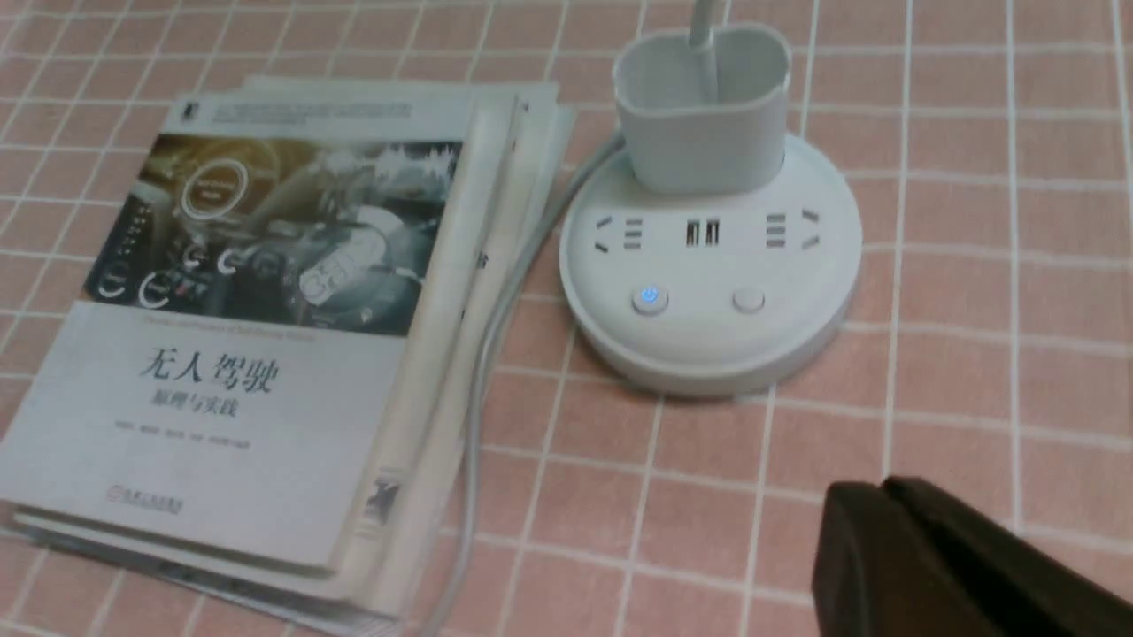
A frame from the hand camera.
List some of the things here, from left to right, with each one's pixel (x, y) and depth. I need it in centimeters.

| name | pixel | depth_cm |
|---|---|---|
| book | [267, 284] | 38.5 |
| book | [385, 539] | 33.6 |
| white desk lamp | [708, 249] | 35.6 |

